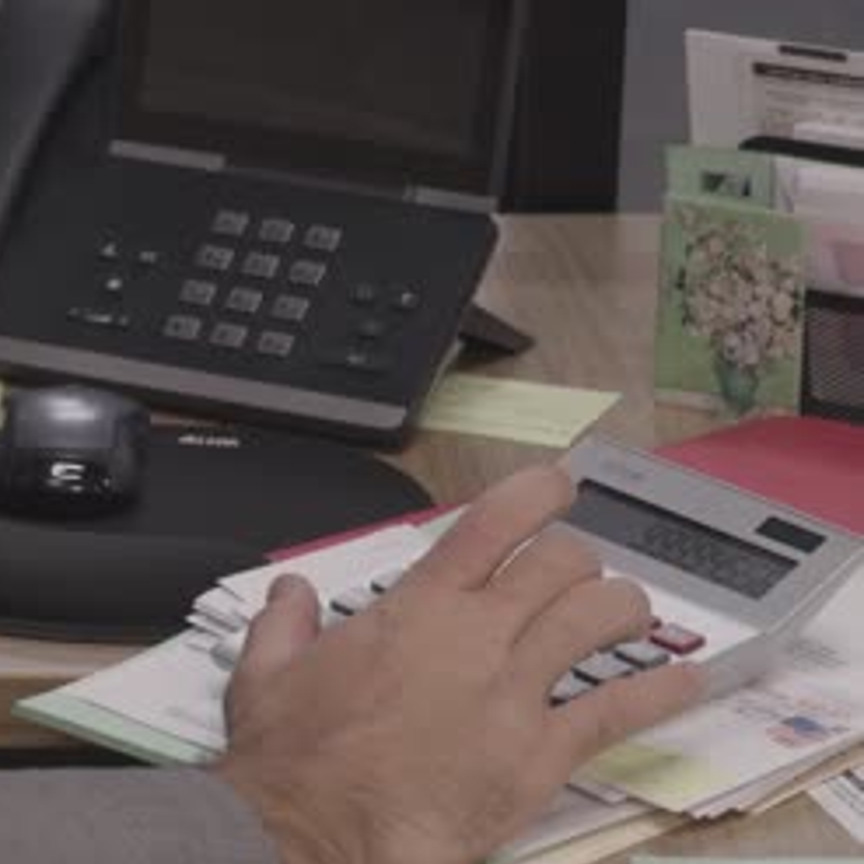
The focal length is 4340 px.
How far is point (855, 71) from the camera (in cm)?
183.2
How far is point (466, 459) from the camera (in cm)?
185.8
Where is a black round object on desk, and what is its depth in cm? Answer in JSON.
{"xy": [120, 547], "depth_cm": 169.7}
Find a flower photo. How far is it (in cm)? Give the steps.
Position in the image: (729, 309)
Edges: (725, 204), (736, 414)
Apparent span = sqrt((736 - 725)^2 + (414 - 204)^2) = 210 px
Real span ≈ 9.1 cm
Depth = focal length * real span / apparent span = 4340 * 9.1 / 210 = 188.1 cm
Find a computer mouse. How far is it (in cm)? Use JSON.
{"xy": [68, 452], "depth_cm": 177.0}
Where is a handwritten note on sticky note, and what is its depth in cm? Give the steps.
Position in the image: (512, 411)
Edges: (428, 407), (606, 411)
Apparent span = sqrt((606 - 428)^2 + (411 - 407)^2) = 178 px
Real span ≈ 7.9 cm
Depth = focal length * real span / apparent span = 4340 * 7.9 / 178 = 192.6 cm
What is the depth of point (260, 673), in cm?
158.7
